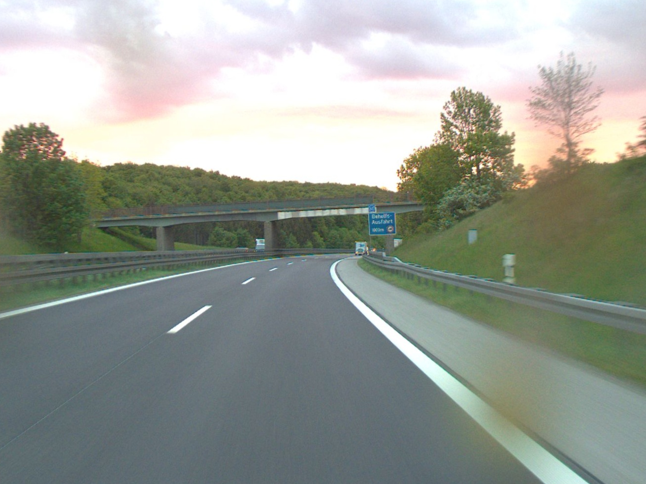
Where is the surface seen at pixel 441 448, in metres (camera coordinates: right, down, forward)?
(0.91, 1.51, 6.11)

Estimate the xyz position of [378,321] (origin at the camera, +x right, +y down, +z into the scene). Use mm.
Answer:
(1146, 1556, 16382)

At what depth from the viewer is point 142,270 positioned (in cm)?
3689

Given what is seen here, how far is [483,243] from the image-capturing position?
4067 cm

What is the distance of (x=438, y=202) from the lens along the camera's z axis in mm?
78916

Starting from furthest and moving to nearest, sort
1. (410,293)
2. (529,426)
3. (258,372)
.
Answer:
1. (410,293)
2. (258,372)
3. (529,426)

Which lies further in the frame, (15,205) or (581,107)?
(15,205)

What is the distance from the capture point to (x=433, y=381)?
911 centimetres

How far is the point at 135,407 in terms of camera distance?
739cm

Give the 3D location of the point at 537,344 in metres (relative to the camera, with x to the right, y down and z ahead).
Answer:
(3.37, 1.53, 12.60)

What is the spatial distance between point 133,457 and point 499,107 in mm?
71582

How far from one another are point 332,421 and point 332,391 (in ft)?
4.79

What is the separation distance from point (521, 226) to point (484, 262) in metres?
4.12

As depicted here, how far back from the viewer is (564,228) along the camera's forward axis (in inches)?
1212

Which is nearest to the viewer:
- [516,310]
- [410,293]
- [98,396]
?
[98,396]

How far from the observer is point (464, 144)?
74413 mm

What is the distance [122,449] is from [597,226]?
79.6 feet

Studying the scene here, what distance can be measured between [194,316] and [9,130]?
214 ft

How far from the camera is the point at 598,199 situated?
108ft

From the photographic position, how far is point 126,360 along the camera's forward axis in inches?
413

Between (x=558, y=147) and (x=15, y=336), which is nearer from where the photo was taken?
(x=15, y=336)

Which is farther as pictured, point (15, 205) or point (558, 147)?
point (15, 205)

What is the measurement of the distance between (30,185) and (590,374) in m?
70.7
